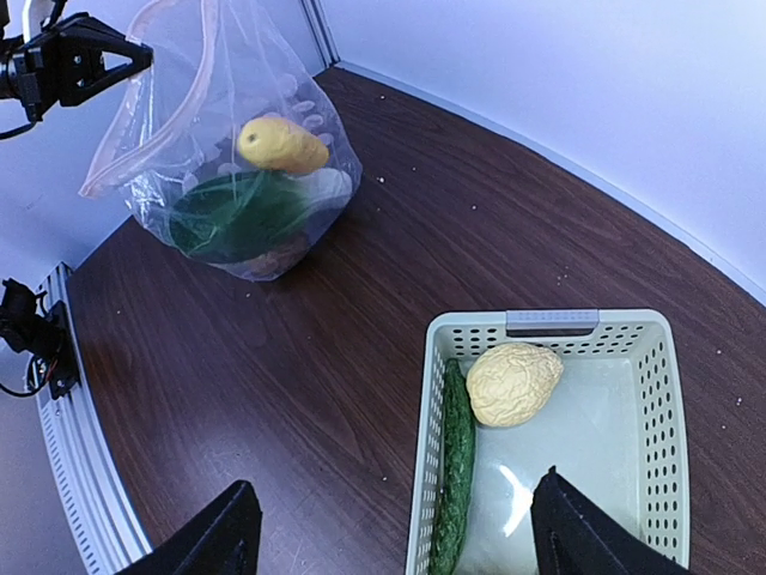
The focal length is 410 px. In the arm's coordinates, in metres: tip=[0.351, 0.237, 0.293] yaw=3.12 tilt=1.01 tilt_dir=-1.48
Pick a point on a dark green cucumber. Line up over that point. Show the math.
Dark green cucumber: at (450, 524)
Where the gripper would land: (450, 514)
Offset right in the image ≈ 0.000 m
Offset up in the image ≈ -0.009 m
Image right, in the arm's axes = (cos(yaw), sin(yaw)) = (cos(3.12), sin(3.12)) = (-1.000, 0.022)
Image up, in the arm's axes = (-sin(yaw), cos(yaw)) = (-0.022, -1.000)
Move = offset right · image right + offset up · image up = 0.000 · (-1.000, 0.022) + (-0.009) · (-0.022, -1.000) = (0.000, 0.009) m
Goal = tip + move = (0.351, 0.237) + (0.000, 0.009) = (0.351, 0.246) m
Distance to move = √(0.000² + 0.009²) = 0.009 m
Already lined up (within 0.02 m)? 0.009 < 0.02, so yes
